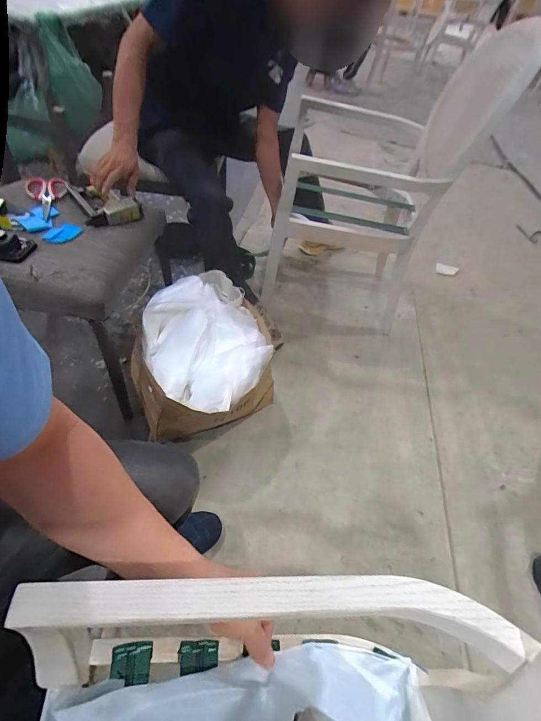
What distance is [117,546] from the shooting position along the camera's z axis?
1.255ft

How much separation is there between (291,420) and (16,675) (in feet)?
2.67

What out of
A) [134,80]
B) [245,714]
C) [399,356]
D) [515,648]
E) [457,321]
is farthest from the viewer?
[457,321]

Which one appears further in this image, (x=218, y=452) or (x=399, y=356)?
(x=399, y=356)

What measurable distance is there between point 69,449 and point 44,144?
6.936 feet

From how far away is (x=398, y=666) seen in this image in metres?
0.47

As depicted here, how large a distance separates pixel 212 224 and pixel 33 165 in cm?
135.4

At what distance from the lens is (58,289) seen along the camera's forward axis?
78.5cm

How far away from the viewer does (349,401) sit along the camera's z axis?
49.84 inches

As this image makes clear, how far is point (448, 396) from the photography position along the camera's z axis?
133.8 centimetres

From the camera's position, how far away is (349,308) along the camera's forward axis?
1.57m

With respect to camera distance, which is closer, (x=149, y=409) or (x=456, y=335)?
(x=149, y=409)

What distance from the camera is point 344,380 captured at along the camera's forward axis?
1325 mm

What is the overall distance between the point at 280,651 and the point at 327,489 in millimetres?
601

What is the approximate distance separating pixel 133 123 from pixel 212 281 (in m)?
0.45

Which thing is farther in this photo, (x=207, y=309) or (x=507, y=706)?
(x=207, y=309)

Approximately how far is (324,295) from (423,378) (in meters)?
0.53

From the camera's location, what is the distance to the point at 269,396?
116.4 cm

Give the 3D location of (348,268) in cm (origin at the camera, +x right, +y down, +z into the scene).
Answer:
(38.4, -45.2, 182.4)

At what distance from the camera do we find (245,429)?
3.719 ft

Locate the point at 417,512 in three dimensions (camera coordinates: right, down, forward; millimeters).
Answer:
(403, 418, 1020)

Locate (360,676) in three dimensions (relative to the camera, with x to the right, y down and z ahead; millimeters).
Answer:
(109, 385, 452)

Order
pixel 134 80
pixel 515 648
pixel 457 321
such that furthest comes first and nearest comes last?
pixel 457 321 > pixel 134 80 > pixel 515 648
